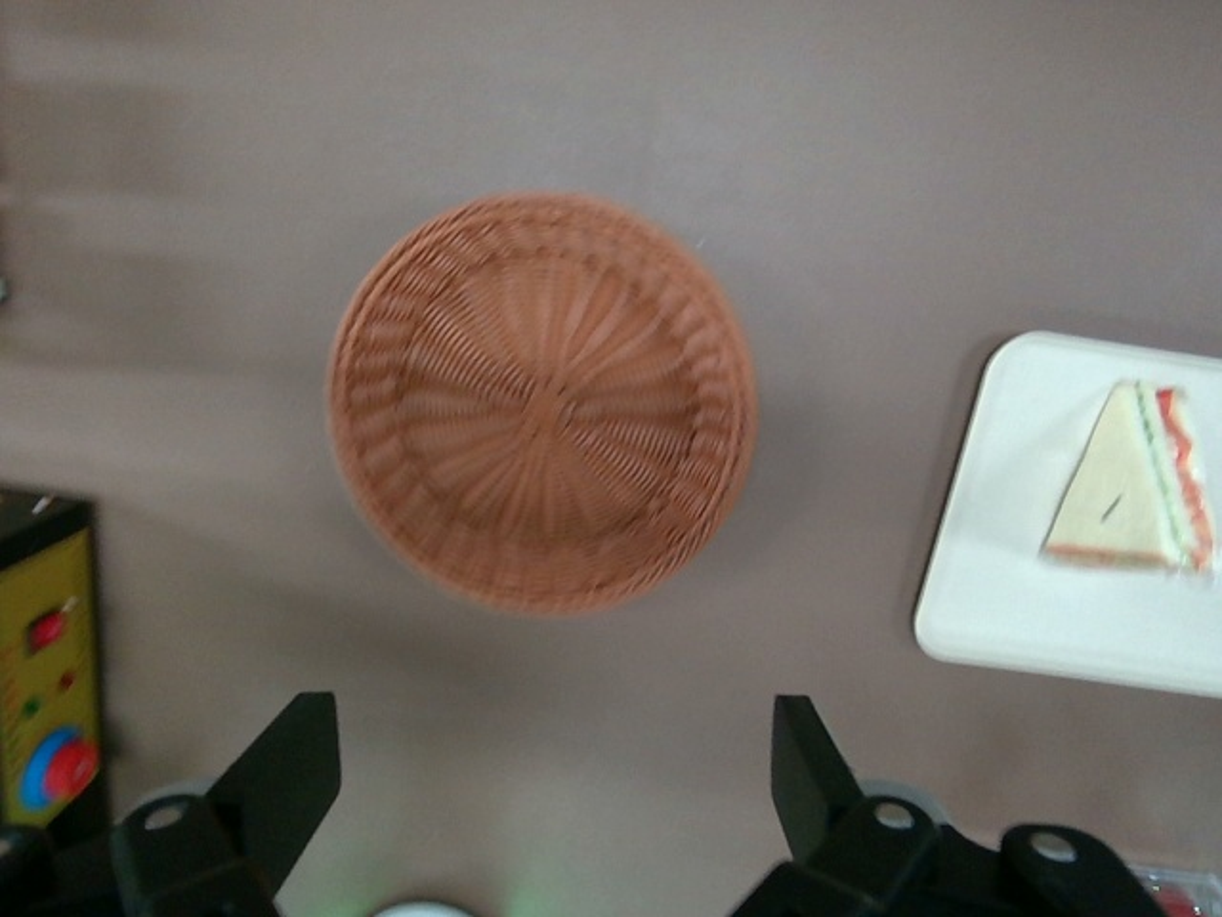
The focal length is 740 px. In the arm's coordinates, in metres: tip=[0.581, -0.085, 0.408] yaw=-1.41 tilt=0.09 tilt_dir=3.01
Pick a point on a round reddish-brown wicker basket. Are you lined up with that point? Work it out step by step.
Round reddish-brown wicker basket: pixel (545, 383)
Where the gripper would land: (610, 406)
Error right in the image ≈ -0.047 m
Error up in the image ≈ 0.018 m
Image right, in the arm's axes = (cos(yaw), sin(yaw)) = (cos(-1.41), sin(-1.41)) = (0.160, -0.987)
Image up, in the arm's axes = (-sin(yaw), cos(yaw)) = (0.987, 0.160)
Move = error right · image right + error up · image up = -0.047 · (0.160, -0.987) + 0.018 · (0.987, 0.160) = (0.010, 0.049) m
New position = tip + move = (0.581, -0.085) + (0.010, 0.049) = (0.591, -0.036) m
Distance to move = √(0.010² + 0.049²) = 0.050 m
Lined up (within 0.02 m)? 0.050 ≥ 0.02, so no
